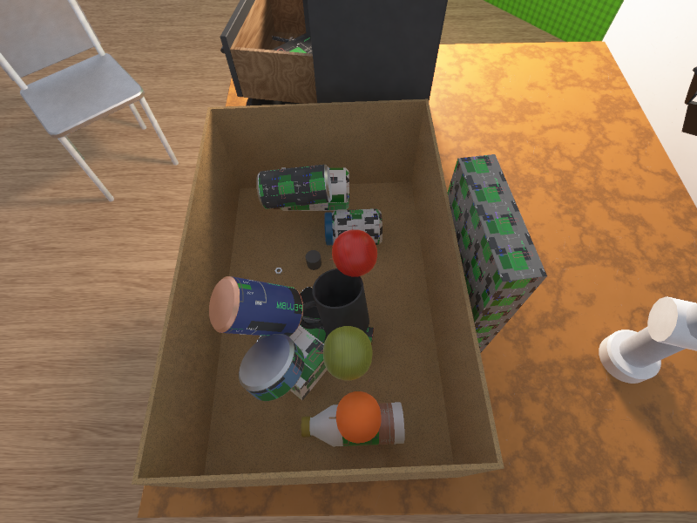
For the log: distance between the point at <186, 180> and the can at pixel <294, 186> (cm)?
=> 172.1
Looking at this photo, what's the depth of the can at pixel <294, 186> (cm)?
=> 68.2
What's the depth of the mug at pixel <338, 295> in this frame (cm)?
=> 70.9
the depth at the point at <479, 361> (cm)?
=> 49.6
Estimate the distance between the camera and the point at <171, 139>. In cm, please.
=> 234.8
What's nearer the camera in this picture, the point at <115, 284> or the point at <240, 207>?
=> point at <240, 207>
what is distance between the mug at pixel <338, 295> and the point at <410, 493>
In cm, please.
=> 32.8
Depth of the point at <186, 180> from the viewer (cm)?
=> 218.6
